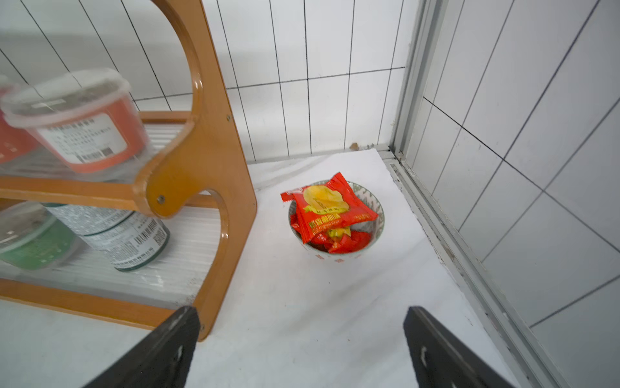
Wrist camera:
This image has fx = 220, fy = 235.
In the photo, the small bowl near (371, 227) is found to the right of the gripper.
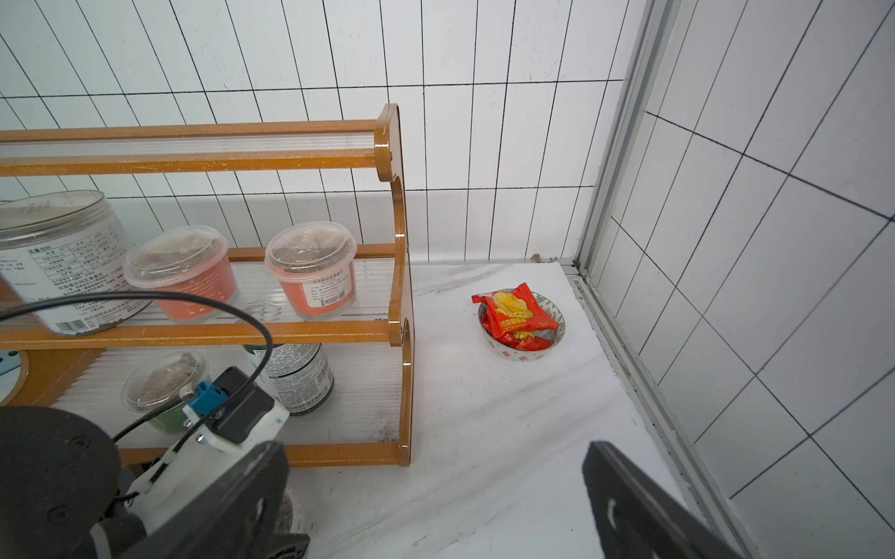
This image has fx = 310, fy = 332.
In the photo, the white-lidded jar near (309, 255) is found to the left of the gripper.
